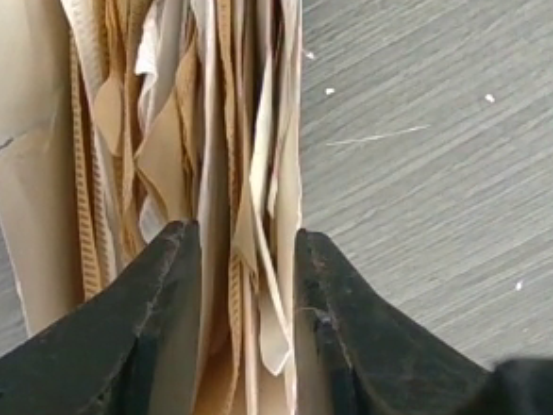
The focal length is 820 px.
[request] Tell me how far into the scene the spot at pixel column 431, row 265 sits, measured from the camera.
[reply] The camera is 31.0 centimetres from the spot at pixel column 431, row 265.
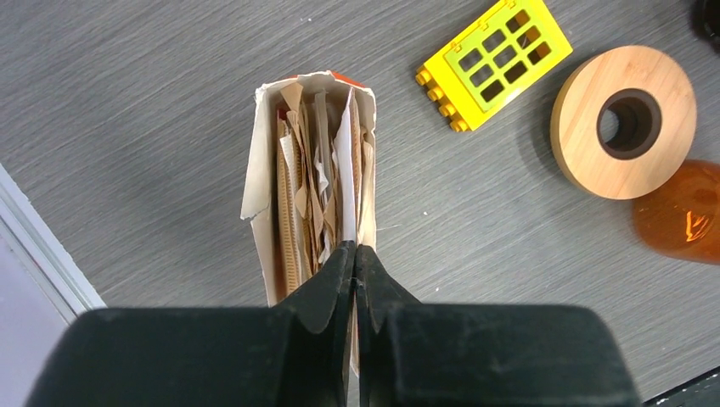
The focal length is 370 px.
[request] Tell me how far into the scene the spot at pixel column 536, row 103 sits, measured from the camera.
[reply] The camera is 31.3 centimetres from the spot at pixel column 536, row 103.
